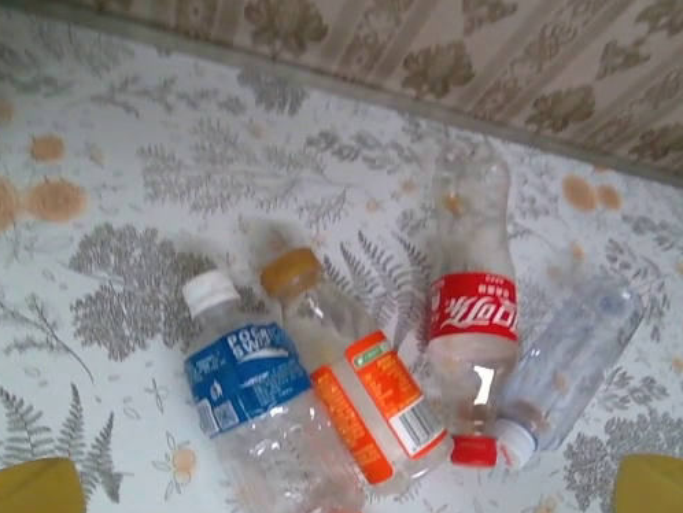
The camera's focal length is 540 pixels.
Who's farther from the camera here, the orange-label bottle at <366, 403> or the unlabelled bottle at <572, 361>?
Looks like the unlabelled bottle.
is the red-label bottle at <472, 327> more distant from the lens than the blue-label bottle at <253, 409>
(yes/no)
yes
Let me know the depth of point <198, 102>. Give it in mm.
Somewhere near 410 millimetres.
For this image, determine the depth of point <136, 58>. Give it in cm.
Estimated at 40 centimetres.
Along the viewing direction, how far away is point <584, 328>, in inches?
Roughly 18 inches.
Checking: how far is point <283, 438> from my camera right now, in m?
It's 0.28 metres away.
